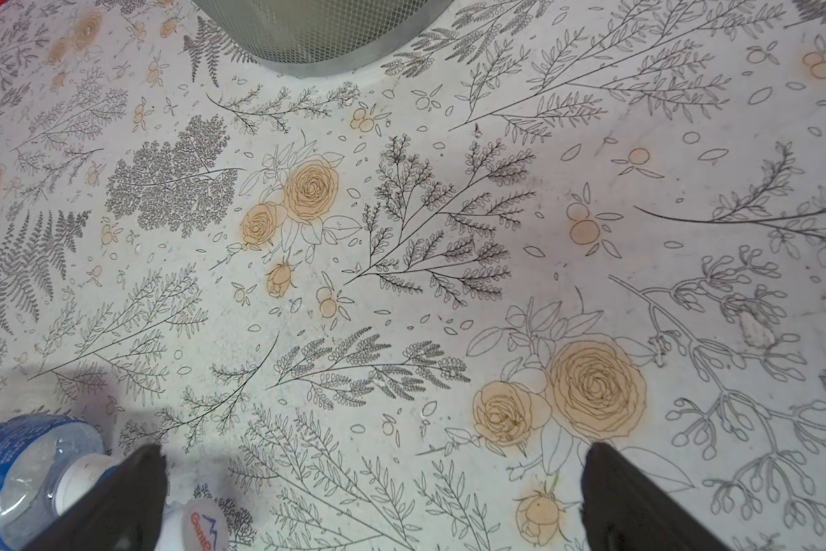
in-plane offset from the gripper's centerline to the white cap @ (192, 545) = left by 8.6 cm, down by 12.4 cm
fingers to the white cap @ (192, 545) forward along the tool axis = 5.4 cm
